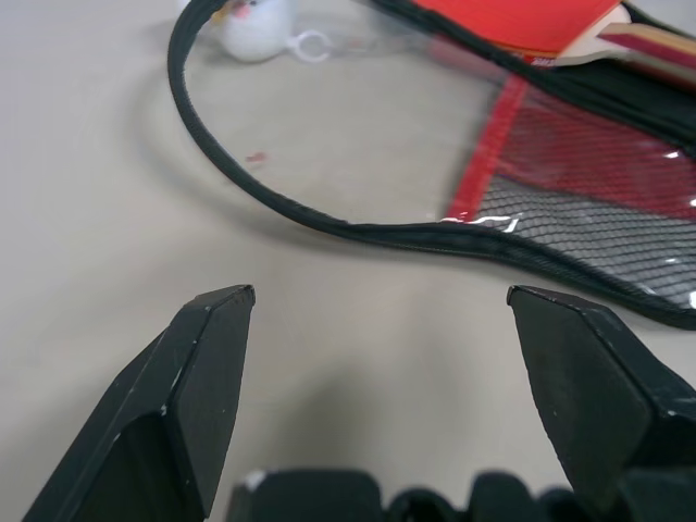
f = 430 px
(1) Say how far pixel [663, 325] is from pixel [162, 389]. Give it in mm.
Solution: roughly 177 millimeters
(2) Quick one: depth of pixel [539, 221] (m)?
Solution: Maybe 0.183 meters.
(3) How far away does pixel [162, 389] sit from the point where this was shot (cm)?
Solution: About 6.1 centimeters.
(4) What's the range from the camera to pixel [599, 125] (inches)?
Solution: 8.7 inches.
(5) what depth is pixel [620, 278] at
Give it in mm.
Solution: The camera is 168 millimeters from pixel [620, 278].
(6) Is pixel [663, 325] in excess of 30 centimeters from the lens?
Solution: nope
